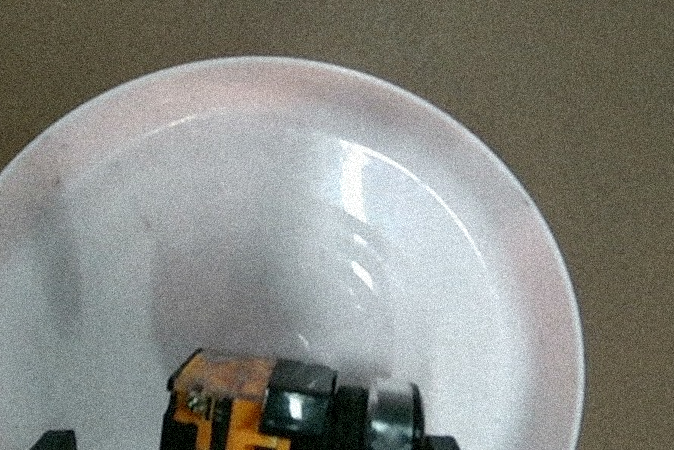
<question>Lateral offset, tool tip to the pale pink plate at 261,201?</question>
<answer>Right: 0.1 cm.</answer>
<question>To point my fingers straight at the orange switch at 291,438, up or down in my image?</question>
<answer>Up.</answer>
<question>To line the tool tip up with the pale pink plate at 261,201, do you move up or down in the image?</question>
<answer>Up.</answer>
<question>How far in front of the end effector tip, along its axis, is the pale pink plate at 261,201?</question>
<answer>Approx. 1.9 cm.</answer>
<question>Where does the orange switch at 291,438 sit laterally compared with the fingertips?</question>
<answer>Right: 1.0 cm.</answer>
